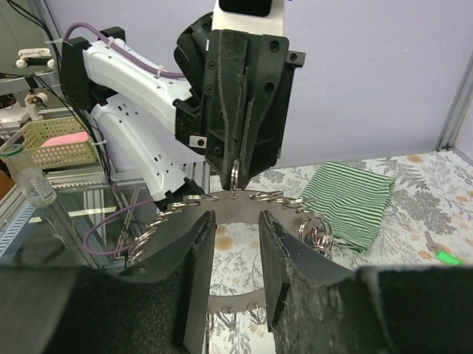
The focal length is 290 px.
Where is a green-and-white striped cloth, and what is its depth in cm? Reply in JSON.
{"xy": [353, 197], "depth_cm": 68.4}
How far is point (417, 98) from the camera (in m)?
0.793
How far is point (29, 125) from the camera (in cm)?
103.5
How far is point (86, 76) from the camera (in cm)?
43.0
